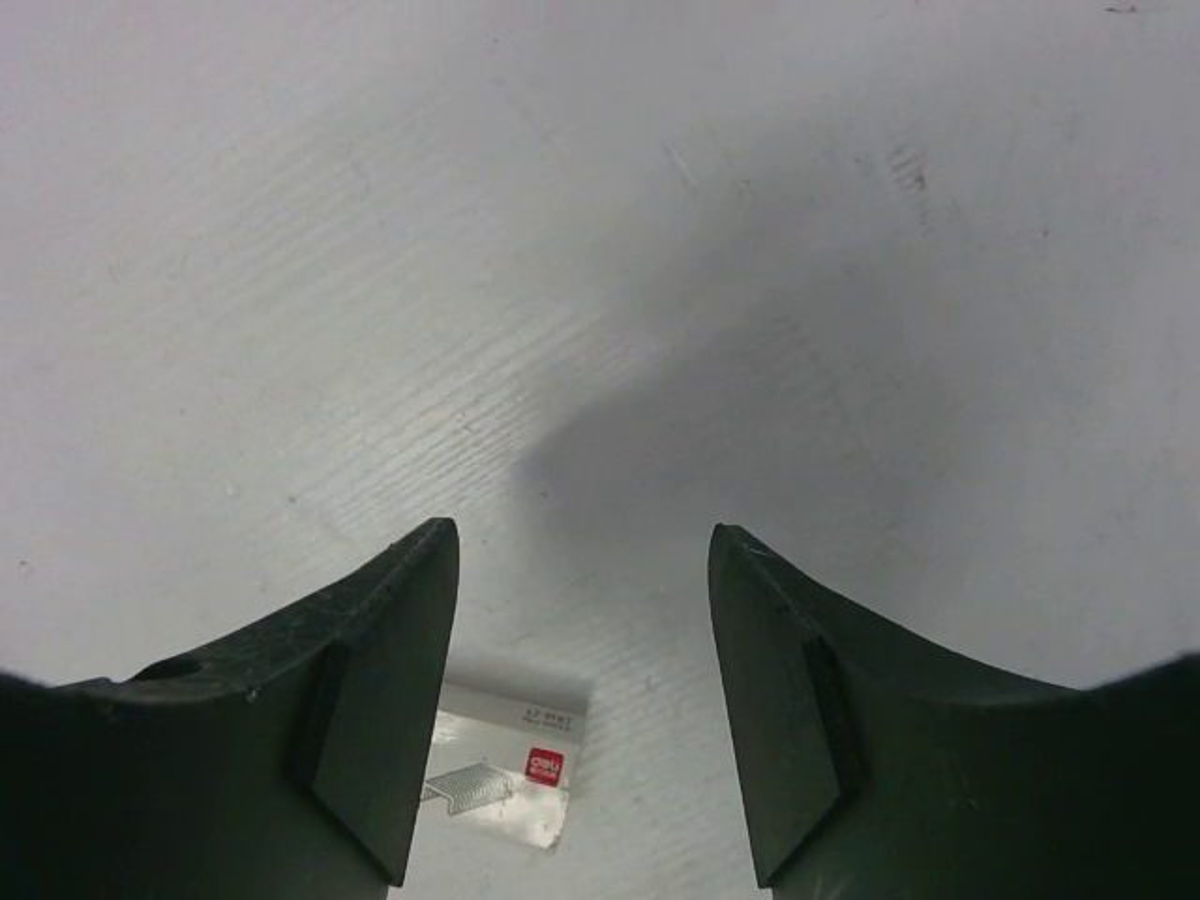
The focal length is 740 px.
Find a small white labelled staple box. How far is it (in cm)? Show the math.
Position in the image: (501, 754)
Endpoints: (488, 831), (514, 702)
Size in pixels = sqrt((514 - 488)**2 + (831 - 702)**2) = 132 px
Real size ~ 3.1 cm
Depth = focal length * real size / size in pixels = 740 * 3.1 / 132 = 17.4 cm
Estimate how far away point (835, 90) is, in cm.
16.5
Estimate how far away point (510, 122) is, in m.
0.171
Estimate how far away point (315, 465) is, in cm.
18.7
